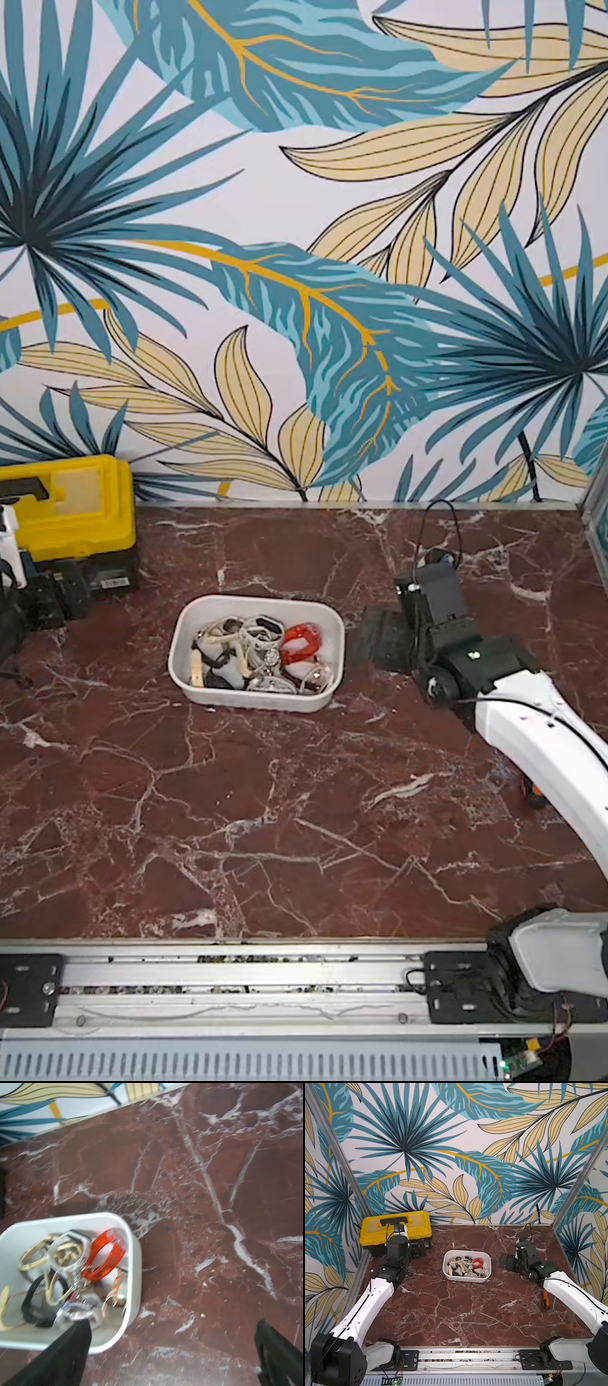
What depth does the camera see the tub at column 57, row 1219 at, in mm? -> 259
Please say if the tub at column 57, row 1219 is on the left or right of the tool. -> left
